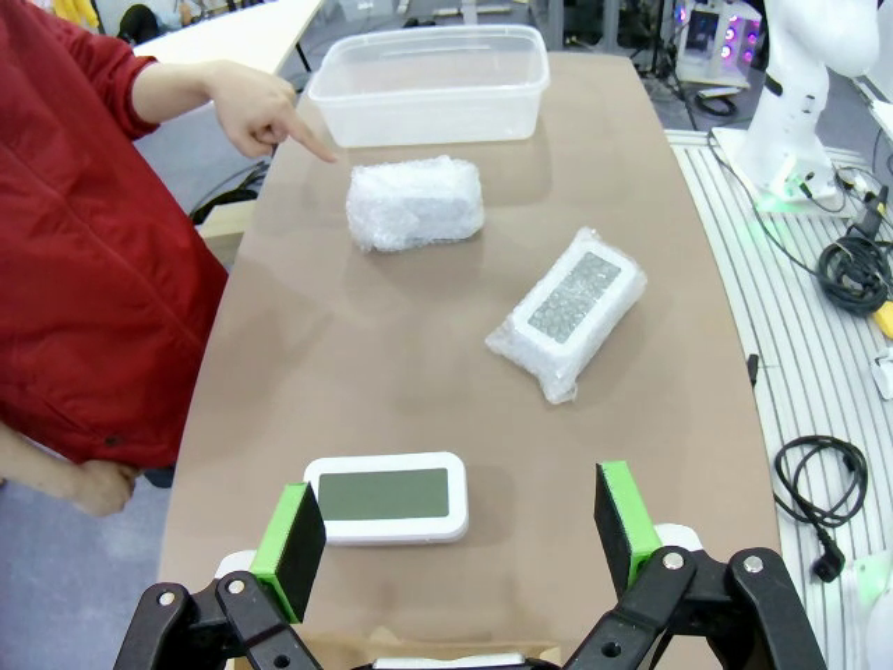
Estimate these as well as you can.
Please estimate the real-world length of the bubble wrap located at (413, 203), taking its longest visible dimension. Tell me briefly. Maybe 14.8 centimeters.
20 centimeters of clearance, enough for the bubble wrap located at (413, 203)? yes
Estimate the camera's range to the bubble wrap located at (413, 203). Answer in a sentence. That's 53.1 centimeters.
